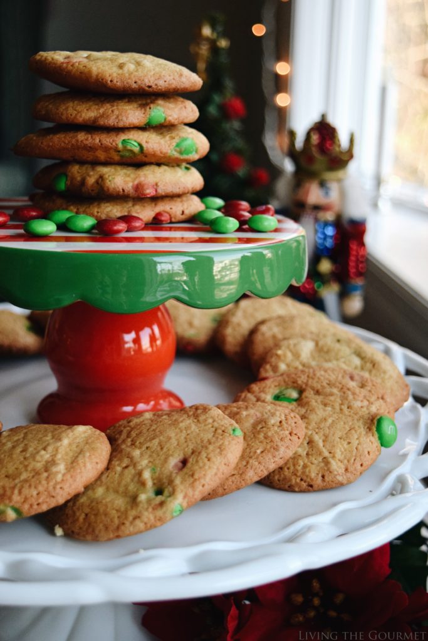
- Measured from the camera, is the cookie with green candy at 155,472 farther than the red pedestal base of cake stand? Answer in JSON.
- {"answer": false}
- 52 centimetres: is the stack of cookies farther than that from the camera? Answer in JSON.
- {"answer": false}
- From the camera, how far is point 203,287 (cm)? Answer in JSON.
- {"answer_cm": 37.0}
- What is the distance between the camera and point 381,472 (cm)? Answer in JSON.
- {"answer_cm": 39.6}
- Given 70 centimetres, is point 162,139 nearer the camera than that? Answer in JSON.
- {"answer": true}
